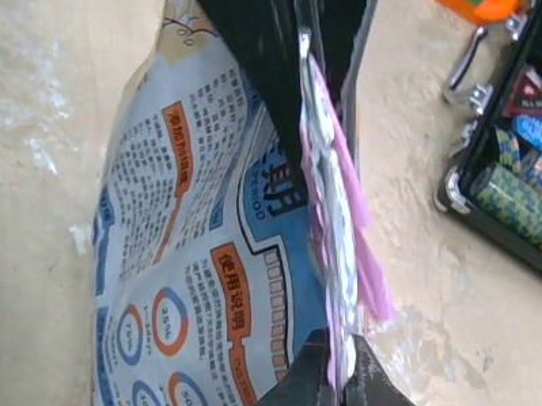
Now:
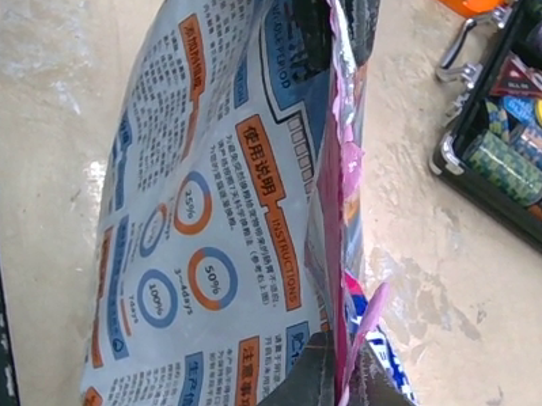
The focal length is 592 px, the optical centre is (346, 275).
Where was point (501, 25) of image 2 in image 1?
[515, 36]
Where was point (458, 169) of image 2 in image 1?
[464, 208]
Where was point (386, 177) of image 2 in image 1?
[387, 216]
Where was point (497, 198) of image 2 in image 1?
[506, 238]
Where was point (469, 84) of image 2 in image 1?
[478, 110]
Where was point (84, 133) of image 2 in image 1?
[62, 195]
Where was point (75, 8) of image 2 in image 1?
[48, 53]
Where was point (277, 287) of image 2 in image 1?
out of view
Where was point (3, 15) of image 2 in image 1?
out of view
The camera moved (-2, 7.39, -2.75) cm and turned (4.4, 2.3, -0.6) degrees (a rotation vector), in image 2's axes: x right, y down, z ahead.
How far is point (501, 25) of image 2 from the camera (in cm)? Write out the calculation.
Match in image 1: (515, 36)
Lens distortion: small
With the camera's turn undone = (515, 36) rotated by (-4.4, -2.3, 0.6) degrees = (488, 91)
Disparity in y = 91 - 25 = 66 px
Pixels from centre = 91 - 275 = -184 px
Depth = (focal length × move down - pixels from centre × move ahead) / disparity = (592 × 7.39 - (-184) × (-2.75)) / 66 = (4374.88 - 506) / 66 = 3868.88 / 66 = 58.6 cm
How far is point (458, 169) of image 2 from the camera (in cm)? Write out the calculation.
Match in image 1: (464, 208)
Lens distortion: small
With the camera's turn undone = (464, 208) rotated by (-4.4, -2.3, 0.6) degrees = (439, 255)
Disparity in y = 255 - 169 = 86 px
Pixels from centre = 255 - 275 = -20 px
Depth = (focal length × move down - pixels from centre × move ahead) / disparity = (592 × 7.39 - (-20) × (-2.75)) / 86 = (4374.88 - 55) / 86 = 4319.88 / 86 = 50.2 cm
